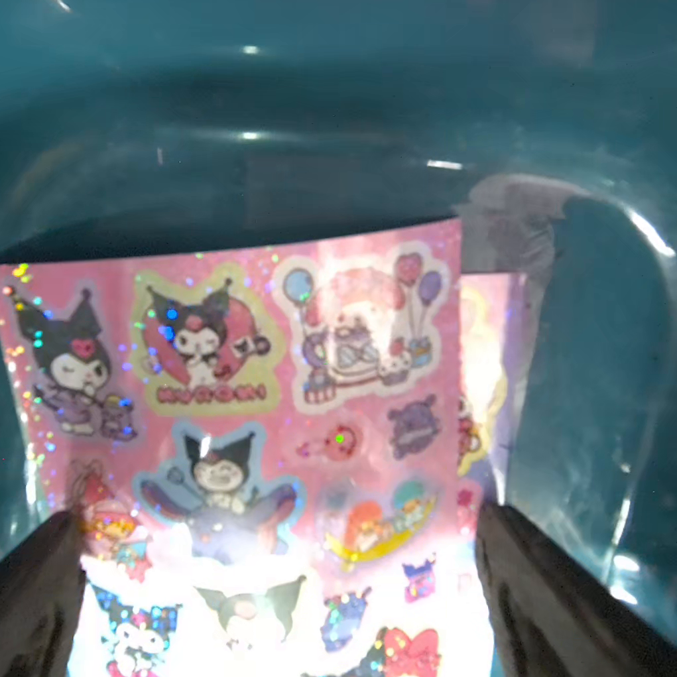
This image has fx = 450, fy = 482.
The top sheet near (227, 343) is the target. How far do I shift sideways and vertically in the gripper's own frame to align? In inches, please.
left: 0.4, up: 1.6
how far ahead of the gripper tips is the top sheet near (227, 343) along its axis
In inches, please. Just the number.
0.2
